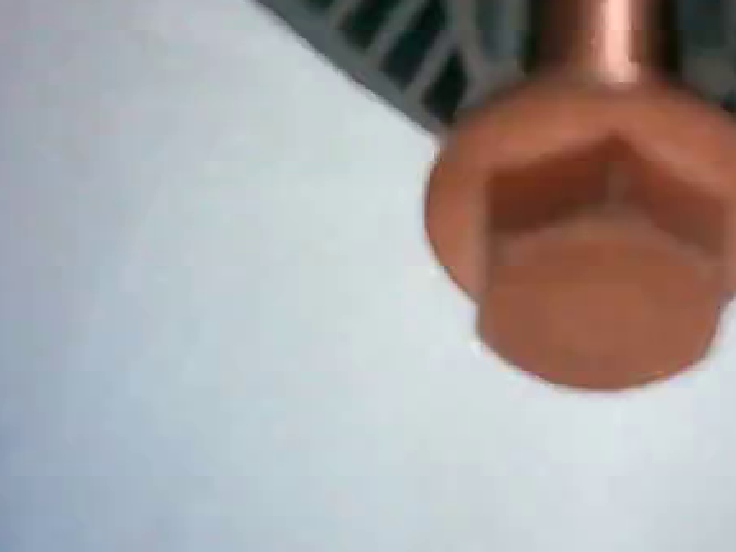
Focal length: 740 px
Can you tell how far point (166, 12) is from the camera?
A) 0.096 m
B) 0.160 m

B

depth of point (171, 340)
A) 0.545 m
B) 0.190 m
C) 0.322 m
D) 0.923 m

B

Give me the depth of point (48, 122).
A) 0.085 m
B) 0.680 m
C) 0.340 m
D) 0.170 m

D

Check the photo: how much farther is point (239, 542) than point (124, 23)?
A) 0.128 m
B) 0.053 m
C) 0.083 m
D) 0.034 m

B

